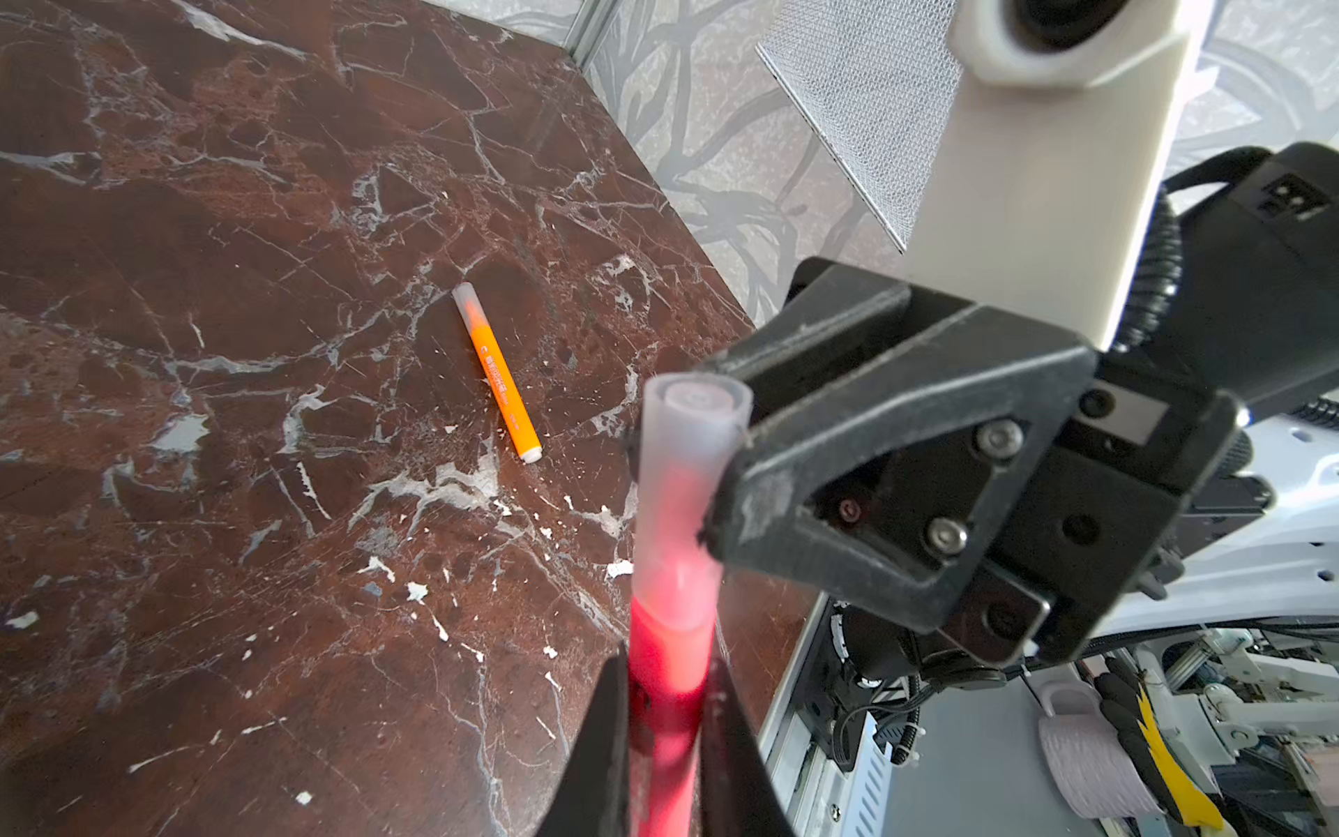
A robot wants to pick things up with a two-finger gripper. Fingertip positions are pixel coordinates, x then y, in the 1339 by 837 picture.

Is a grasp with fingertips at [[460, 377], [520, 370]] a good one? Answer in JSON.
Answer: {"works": true}

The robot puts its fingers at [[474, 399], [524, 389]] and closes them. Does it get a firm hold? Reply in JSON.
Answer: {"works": true}

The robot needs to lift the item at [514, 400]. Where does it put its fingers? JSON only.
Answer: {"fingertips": [[469, 377], [513, 372]]}

